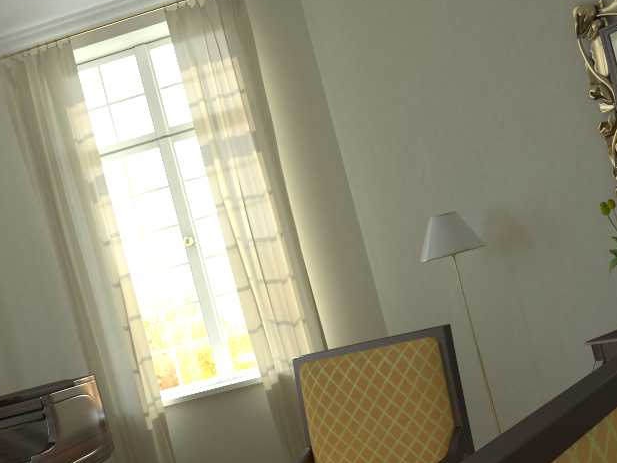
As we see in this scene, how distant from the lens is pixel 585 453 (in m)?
1.01

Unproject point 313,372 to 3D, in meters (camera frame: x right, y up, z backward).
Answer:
(0.02, -0.50, -3.13)

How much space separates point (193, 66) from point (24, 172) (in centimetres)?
146

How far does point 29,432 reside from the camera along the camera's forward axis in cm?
428

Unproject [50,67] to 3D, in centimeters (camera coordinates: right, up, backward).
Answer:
(-177, 112, -622)

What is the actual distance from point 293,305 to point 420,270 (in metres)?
0.89

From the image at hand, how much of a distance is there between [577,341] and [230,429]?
2.56 metres

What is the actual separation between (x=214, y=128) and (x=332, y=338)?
63.8 inches

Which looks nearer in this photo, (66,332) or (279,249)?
(279,249)

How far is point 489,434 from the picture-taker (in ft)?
17.5

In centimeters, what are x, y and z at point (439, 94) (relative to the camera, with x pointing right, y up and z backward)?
(77, 80, -523)

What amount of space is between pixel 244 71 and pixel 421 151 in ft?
4.50

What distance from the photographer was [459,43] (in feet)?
16.6

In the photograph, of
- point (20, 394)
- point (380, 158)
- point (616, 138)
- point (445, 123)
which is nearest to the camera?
point (616, 138)

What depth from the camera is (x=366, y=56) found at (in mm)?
5687

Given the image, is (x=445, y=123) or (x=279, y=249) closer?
(x=445, y=123)

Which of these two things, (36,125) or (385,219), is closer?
(385,219)

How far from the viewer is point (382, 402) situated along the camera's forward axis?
292 centimetres

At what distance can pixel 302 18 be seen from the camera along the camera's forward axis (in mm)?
6118

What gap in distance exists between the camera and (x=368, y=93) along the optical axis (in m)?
5.73

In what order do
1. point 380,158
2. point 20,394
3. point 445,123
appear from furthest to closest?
1. point 380,158
2. point 445,123
3. point 20,394

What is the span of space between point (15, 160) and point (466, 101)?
3286mm

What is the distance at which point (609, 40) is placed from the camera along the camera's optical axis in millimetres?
4222
